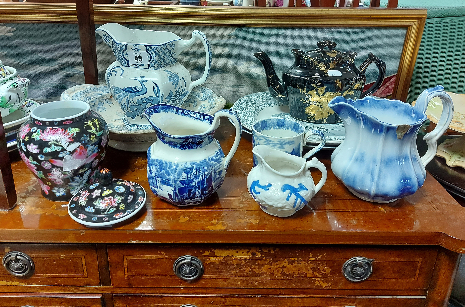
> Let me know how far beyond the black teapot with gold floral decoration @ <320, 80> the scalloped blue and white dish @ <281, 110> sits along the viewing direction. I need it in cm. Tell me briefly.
Roughly 14.2 centimetres.
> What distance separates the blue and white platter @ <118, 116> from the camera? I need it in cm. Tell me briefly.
Looks like 98.9 centimetres.
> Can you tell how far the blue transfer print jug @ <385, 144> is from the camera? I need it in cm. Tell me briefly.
Close to 75.7 centimetres.
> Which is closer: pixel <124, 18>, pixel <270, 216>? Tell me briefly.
That's pixel <270, 216>.
